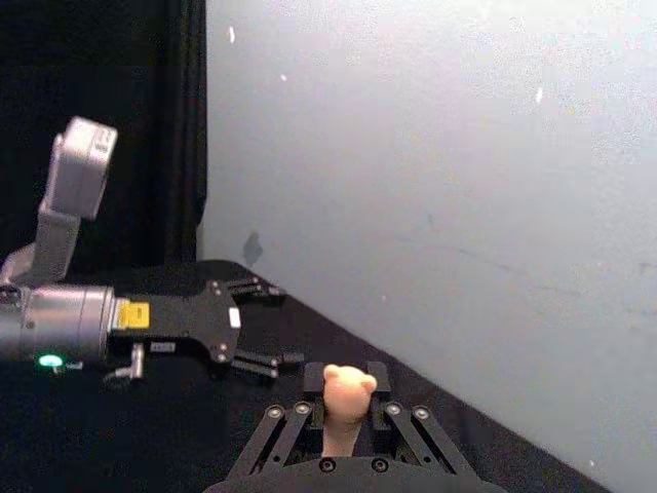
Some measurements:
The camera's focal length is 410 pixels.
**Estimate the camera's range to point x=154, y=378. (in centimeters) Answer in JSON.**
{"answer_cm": 45.8}

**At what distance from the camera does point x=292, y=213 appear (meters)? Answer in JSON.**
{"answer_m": 0.720}

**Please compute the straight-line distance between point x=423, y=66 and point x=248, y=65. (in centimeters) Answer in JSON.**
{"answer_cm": 40.0}

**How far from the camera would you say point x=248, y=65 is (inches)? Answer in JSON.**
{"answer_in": 30.4}

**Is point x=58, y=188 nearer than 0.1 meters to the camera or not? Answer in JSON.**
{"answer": false}

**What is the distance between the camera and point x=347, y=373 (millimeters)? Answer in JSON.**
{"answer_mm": 149}

